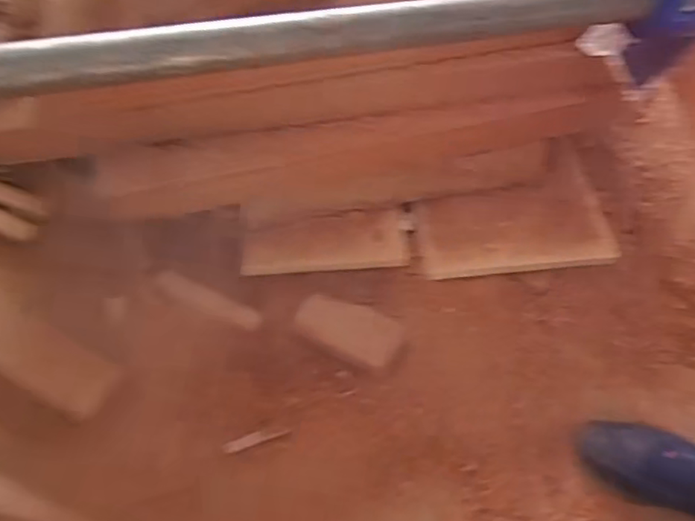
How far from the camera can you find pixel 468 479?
0.769 meters

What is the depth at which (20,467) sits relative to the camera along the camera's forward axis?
2.589 ft

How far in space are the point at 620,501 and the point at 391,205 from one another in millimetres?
517

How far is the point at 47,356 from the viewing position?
2.816ft

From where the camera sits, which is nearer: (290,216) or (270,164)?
(270,164)

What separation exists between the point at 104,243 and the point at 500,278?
622mm

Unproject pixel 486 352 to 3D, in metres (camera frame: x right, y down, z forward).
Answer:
(0.203, 0.134, 0.862)

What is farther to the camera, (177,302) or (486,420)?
(177,302)

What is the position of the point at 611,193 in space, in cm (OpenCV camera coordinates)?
(45.4, -11.5, 100.5)

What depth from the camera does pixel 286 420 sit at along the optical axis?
31.32 inches

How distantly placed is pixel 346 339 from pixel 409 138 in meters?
0.305

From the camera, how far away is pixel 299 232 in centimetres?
91.9

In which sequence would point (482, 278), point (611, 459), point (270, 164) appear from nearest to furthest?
1. point (611, 459)
2. point (270, 164)
3. point (482, 278)

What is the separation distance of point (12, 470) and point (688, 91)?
2.858ft

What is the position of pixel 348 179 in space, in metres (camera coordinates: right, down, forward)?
(0.001, -0.121, 0.873)

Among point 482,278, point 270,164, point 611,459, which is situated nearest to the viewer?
point 611,459

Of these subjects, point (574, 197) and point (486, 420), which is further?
point (574, 197)

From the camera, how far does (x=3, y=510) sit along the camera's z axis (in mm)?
762

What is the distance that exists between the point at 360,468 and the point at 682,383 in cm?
47.5

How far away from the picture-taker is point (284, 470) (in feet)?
2.651

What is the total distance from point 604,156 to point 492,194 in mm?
246

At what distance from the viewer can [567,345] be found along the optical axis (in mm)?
869

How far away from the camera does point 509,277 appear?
0.909 metres
